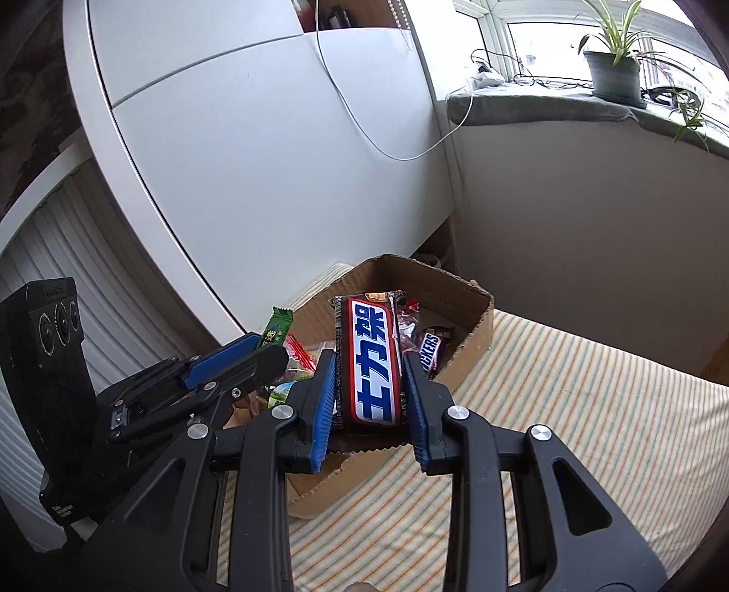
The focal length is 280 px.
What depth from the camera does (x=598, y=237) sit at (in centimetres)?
47.4

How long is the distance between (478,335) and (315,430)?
0.186 m

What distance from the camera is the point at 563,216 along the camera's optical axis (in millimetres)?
518

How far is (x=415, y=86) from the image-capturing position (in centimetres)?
51.0

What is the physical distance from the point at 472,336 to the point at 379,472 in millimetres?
142

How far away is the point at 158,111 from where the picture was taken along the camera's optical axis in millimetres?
217

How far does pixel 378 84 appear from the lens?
44.1 cm

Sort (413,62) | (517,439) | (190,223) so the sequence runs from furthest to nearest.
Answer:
(413,62)
(190,223)
(517,439)

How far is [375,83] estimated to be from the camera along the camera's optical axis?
17.12 inches

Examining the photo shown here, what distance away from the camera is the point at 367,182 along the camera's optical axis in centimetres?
49.7

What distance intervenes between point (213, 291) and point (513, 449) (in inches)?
15.20

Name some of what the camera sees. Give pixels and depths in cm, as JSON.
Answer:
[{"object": "chocolate bar", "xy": [372, 364], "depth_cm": 10.7}]

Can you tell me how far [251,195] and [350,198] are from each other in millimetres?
186

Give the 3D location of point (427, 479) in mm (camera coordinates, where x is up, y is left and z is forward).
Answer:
(-159, -51, 189)

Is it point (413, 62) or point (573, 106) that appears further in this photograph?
point (413, 62)

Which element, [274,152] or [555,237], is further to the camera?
[555,237]

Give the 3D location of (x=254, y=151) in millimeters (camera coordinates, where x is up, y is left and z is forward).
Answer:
(187, 154, 332)

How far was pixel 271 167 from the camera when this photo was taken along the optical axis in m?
0.359
